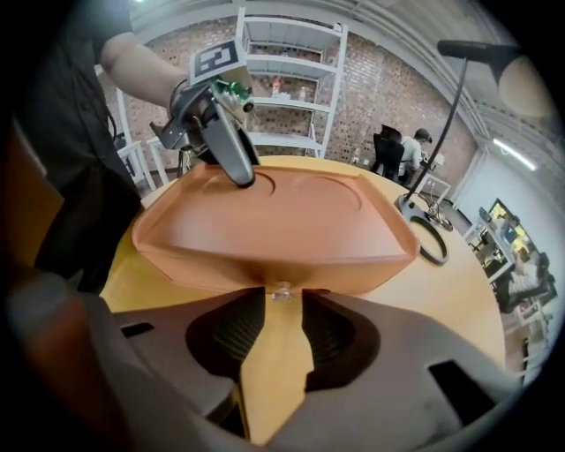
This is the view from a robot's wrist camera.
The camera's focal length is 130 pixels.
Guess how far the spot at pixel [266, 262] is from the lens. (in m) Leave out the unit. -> 0.081
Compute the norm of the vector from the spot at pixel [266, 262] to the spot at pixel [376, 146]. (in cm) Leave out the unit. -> 213.7
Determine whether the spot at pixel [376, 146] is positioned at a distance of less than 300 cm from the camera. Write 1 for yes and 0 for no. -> 1
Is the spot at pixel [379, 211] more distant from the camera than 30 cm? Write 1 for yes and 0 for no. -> 0
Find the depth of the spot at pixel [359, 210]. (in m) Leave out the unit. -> 0.134
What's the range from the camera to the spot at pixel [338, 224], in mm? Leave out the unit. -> 116
